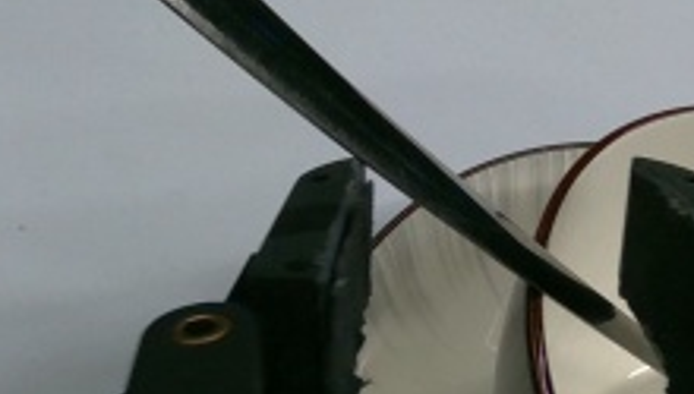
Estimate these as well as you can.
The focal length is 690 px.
(1) Distance from camera: which is greater, the surface at [159, 26] or the surface at [39, 124]?
Solution: The surface at [159, 26].
(2) Is it the surface at [345, 190] or the surface at [1, 222] that's closer to the camera?
Solution: The surface at [345, 190].
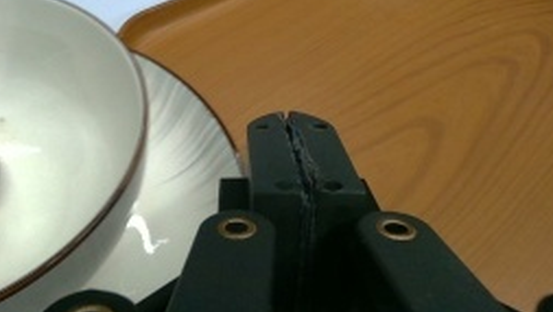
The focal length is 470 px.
(3) Distance from camera: which is greater, the surface at [180, 199] or the surface at [219, 280]?
Solution: The surface at [180, 199].
(4) Is it the surface at [506, 18] or the surface at [73, 42] that's closer to the camera?
Solution: The surface at [73, 42].
